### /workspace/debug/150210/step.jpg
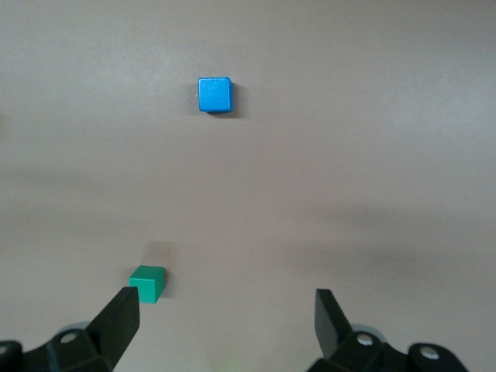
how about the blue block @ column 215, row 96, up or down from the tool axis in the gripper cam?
Up.
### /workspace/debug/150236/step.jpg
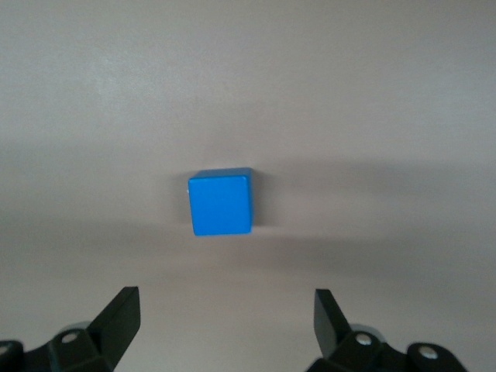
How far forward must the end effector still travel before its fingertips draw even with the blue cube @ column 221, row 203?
8.8 centimeters.
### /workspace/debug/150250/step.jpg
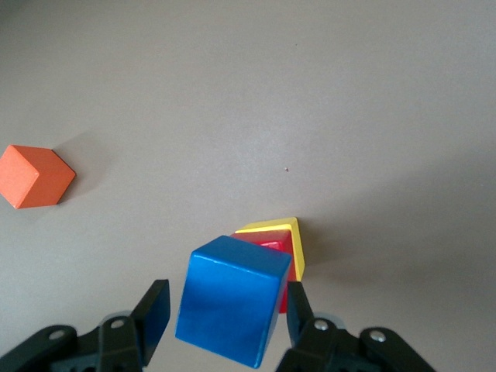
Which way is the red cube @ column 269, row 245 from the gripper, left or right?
Right.
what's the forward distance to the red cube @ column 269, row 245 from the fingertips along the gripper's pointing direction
3.3 centimeters.
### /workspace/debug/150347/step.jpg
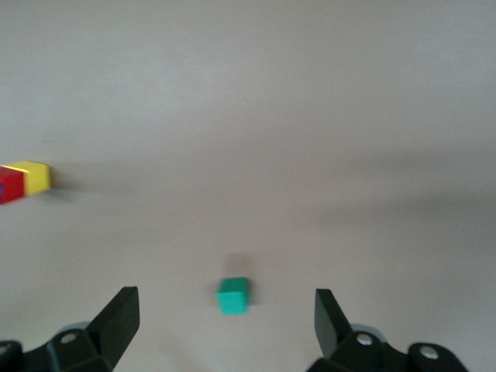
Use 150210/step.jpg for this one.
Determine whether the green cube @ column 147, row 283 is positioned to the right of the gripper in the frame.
No.
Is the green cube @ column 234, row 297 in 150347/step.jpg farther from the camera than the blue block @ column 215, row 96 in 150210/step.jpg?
Yes.
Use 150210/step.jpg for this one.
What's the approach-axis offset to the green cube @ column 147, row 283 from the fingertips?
36.3 centimeters.
